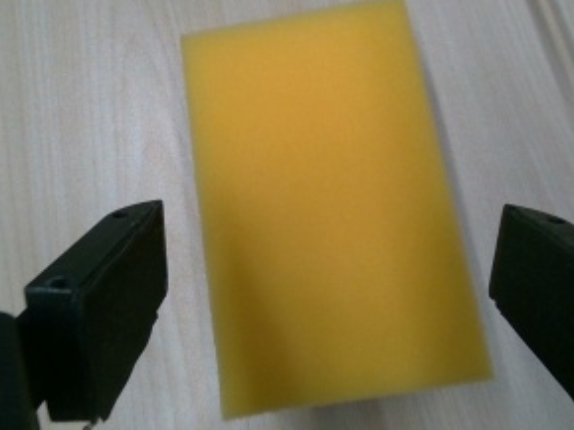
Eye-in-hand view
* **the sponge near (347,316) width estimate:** 66mm
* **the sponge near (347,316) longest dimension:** 104mm
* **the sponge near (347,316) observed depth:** 109mm
